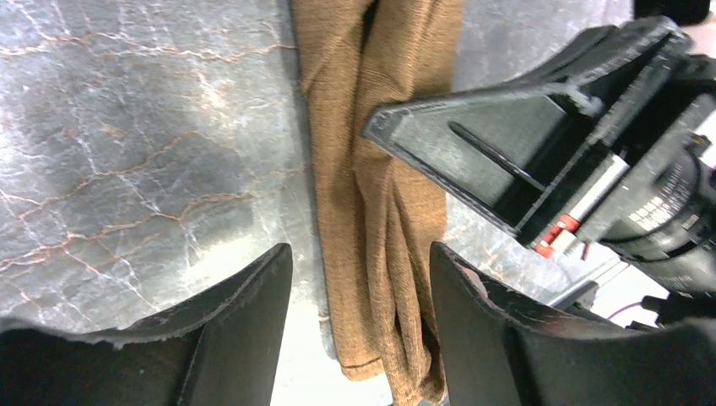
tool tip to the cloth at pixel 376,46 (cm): 8
